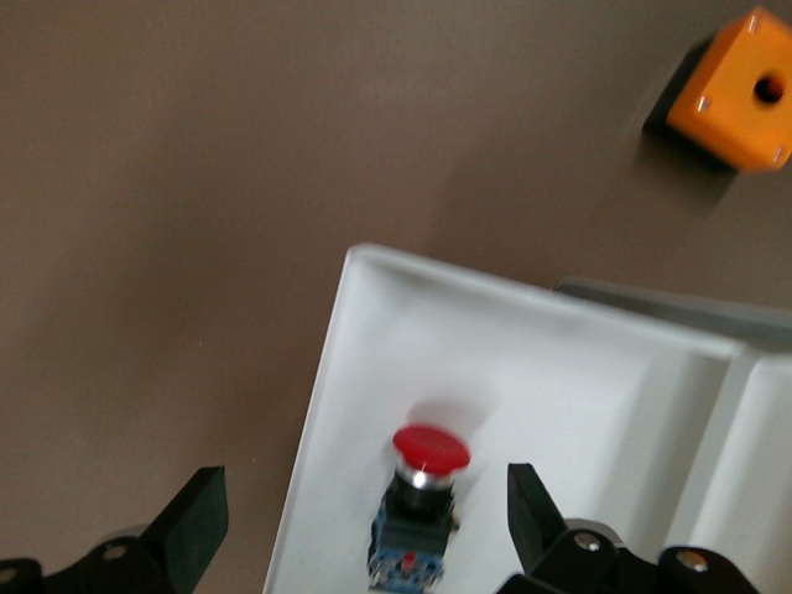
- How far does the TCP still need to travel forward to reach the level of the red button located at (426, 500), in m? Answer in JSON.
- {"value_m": 0.066}
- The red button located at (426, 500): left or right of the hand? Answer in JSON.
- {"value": "right"}
